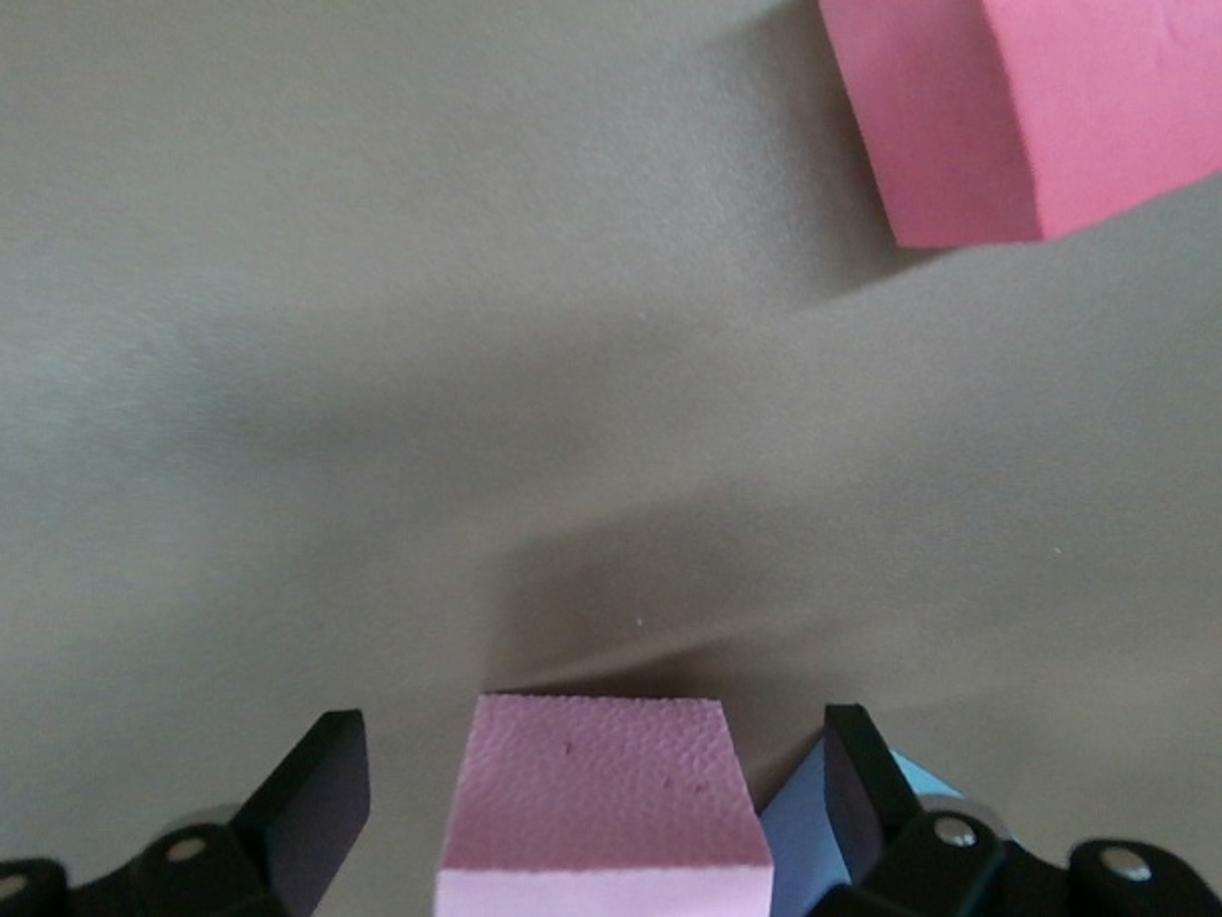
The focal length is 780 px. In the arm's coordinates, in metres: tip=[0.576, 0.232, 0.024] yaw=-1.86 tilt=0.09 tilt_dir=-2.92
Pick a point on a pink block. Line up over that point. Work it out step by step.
Pink block: pixel (595, 807)
Going straight down, the gripper lands at: (597, 659)
Error right in the image ≈ -0.001 m
Error up in the image ≈ -0.012 m
Image right, in the arm's axes = (cos(yaw), sin(yaw)) = (cos(-1.86), sin(-1.86)) = (-0.285, -0.958)
Image up, in the arm's axes = (-sin(yaw), cos(yaw)) = (0.958, -0.285)
Move = error right · image right + error up · image up = -0.001 · (-0.285, -0.958) + (-0.012) · (0.958, -0.285) = (-0.011, 0.004) m
Target = tip + move = (0.576, 0.232) + (-0.011, 0.004) = (0.565, 0.236) m
Distance to move = √((-0.011)² + 0.004²) = 0.012 m
Lined up before moving (within 0.02 m)? 0.012 < 0.02, so yes
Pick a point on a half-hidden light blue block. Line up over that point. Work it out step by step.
Half-hidden light blue block: pixel (796, 827)
Going straight down, the gripper lands at: (597, 659)
Error right in the image ≈ 0.047 m
Error up in the image ≈ -0.038 m
Image right, in the arm's axes = (cos(yaw), sin(yaw)) = (cos(-1.86), sin(-1.86)) = (-0.285, -0.958)
Image up, in the arm's axes = (-sin(yaw), cos(yaw)) = (0.958, -0.285)
Move = error right · image right + error up · image up = 0.047 · (-0.285, -0.958) + (-0.038) · (0.958, -0.285) = (-0.050, -0.034) m
Target = tip + move = (0.576, 0.232) + (-0.050, -0.034) = (0.526, 0.198) m
Distance to move = √((-0.050)² + (-0.034)²) = 0.060 m
Lined up before moving (within 0.02 m)? 0.060 ≥ 0.02, so no
